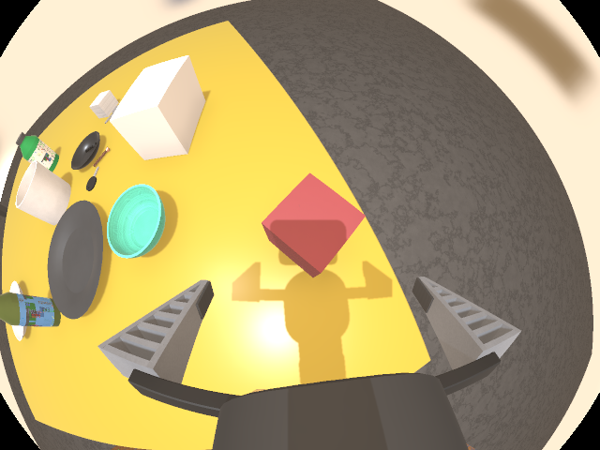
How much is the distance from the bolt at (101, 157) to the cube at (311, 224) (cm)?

39.2

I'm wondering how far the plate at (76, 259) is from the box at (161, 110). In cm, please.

26.5

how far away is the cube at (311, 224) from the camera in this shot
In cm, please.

16.9

